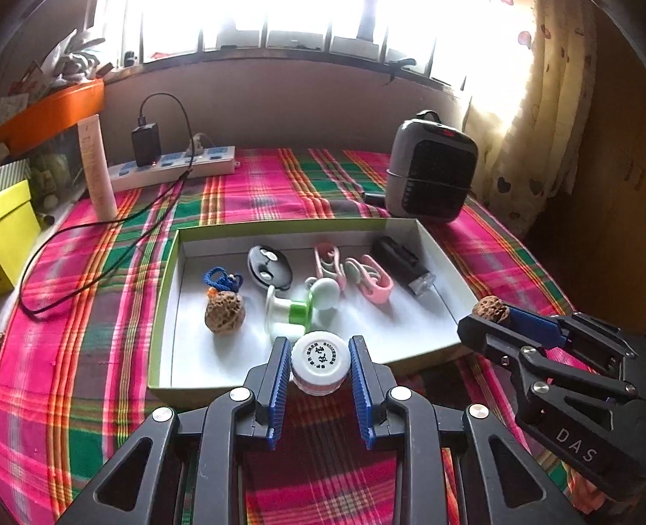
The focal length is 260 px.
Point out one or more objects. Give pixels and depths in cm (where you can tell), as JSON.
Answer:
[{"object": "white bottle cap", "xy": [320, 360], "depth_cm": 10.5}, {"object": "blue cord", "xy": [234, 281]}]

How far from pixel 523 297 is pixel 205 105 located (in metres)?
0.66

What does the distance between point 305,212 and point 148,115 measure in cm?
45.5

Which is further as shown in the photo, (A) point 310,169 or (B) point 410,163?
(A) point 310,169

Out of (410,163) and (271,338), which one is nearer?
(271,338)

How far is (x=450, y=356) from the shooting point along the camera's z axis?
0.17 metres

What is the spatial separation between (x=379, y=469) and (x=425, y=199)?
0.956ft

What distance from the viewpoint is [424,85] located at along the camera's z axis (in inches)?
20.85

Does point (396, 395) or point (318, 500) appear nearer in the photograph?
point (396, 395)

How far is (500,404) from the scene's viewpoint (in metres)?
0.15

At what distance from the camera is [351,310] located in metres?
0.21

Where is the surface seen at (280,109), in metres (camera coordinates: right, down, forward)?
(-0.092, -0.340, 0.499)

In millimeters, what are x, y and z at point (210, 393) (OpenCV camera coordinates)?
(-60, 69, 118)

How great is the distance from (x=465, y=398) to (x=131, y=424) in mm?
242

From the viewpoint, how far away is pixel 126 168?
332 mm

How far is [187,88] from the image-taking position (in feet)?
1.33

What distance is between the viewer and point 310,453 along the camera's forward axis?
12.5 centimetres

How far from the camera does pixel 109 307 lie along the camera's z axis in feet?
0.56
